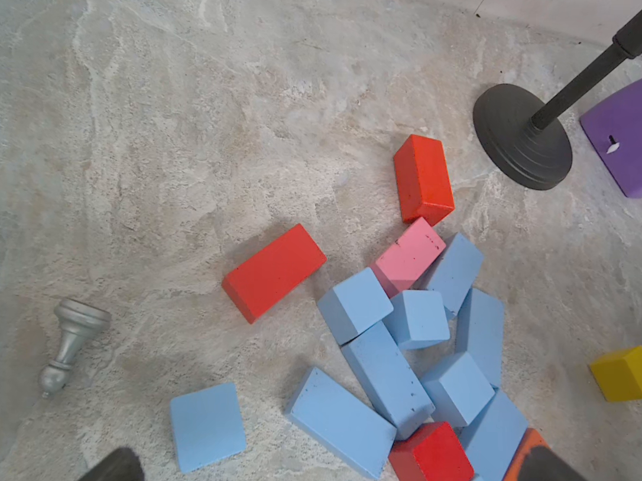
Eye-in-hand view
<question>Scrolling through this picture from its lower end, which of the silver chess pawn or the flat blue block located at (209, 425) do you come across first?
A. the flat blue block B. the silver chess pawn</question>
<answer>A</answer>
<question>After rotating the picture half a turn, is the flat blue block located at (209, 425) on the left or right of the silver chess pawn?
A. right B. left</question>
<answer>B</answer>
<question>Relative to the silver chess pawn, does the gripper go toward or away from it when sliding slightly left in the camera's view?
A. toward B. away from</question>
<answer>A</answer>
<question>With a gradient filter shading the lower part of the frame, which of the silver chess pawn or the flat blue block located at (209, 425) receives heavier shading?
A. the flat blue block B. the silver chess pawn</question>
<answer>A</answer>
